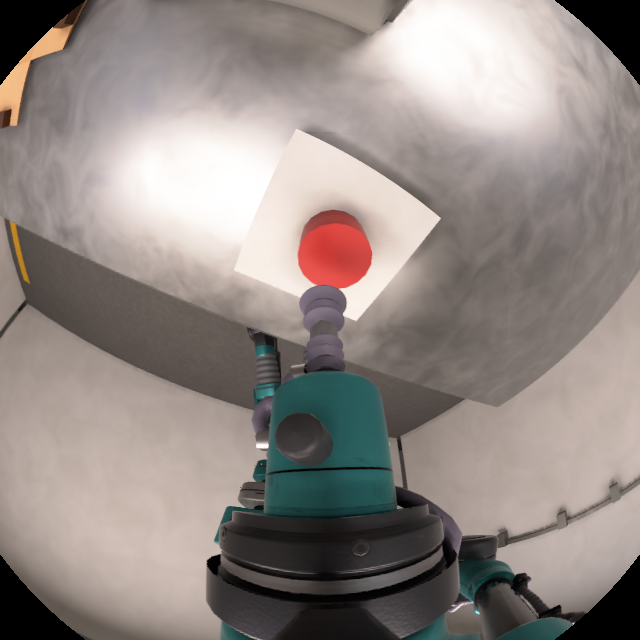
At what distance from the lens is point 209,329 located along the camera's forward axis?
1549mm

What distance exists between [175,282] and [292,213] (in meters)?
0.155

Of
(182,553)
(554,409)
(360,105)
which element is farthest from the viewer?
(554,409)

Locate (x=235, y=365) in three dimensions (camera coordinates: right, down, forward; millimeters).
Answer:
(-682, 367, 1824)

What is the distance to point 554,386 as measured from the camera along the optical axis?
136.3cm

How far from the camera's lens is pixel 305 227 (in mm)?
155

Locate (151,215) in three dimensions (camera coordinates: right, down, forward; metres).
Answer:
(-0.158, -0.098, 0.170)

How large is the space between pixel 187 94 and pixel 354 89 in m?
0.125

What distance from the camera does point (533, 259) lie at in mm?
192

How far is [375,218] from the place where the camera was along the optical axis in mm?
157

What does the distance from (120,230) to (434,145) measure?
30.1 centimetres

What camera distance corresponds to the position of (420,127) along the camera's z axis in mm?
126

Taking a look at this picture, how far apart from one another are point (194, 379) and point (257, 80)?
2345 mm

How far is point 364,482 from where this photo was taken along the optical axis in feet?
0.159

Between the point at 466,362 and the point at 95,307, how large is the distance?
2407 mm

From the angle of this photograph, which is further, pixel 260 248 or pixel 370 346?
pixel 370 346

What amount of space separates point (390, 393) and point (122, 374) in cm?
269.2

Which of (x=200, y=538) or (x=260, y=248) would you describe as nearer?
(x=260, y=248)

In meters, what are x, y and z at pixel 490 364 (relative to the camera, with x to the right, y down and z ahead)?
(0.284, 0.074, 0.324)

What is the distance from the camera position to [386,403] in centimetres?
224.6

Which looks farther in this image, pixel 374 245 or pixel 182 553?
pixel 182 553

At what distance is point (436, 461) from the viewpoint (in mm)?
2258

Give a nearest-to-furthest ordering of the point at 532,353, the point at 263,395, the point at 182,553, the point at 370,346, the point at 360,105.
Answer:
1. the point at 360,105
2. the point at 370,346
3. the point at 532,353
4. the point at 263,395
5. the point at 182,553
